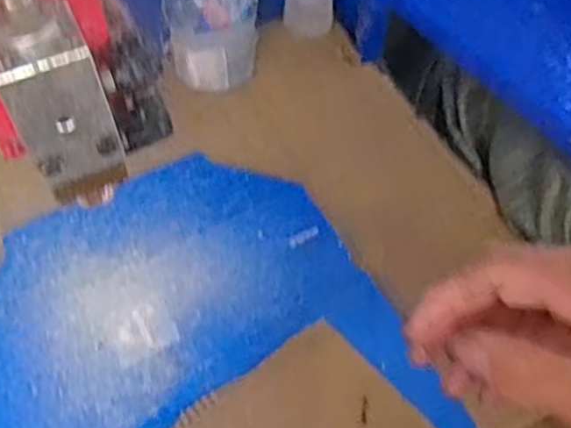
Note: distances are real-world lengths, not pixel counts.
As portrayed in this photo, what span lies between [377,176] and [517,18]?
0.253m

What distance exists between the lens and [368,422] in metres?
0.488

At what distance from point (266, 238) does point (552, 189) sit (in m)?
0.237

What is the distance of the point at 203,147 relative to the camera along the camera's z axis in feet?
2.089

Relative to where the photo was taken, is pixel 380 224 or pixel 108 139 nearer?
pixel 108 139

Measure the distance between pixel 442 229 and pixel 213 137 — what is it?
227mm

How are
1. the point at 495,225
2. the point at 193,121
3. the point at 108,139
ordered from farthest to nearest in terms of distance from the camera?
the point at 193,121 → the point at 495,225 → the point at 108,139

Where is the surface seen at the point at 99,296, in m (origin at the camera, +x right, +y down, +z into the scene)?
(-0.142, 0.062, 0.537)

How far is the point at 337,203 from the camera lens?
62.8 cm

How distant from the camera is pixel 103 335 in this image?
1.712 feet

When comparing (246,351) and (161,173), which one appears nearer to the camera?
(246,351)

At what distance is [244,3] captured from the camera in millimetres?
605

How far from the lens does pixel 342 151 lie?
2.108 ft

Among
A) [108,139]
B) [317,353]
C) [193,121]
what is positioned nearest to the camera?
[108,139]

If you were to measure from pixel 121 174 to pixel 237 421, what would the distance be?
0.247 metres

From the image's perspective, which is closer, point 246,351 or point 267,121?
point 246,351

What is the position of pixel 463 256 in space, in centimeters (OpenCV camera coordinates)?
(15.2, 3.5, 58.1)

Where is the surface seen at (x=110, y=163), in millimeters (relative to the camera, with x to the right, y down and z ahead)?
(-72, -21, 285)

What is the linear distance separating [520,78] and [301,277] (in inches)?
10.26

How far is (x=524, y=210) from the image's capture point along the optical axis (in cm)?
58.4

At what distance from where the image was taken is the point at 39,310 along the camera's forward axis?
528mm

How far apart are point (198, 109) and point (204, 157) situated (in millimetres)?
69

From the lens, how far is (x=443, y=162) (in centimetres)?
62.6
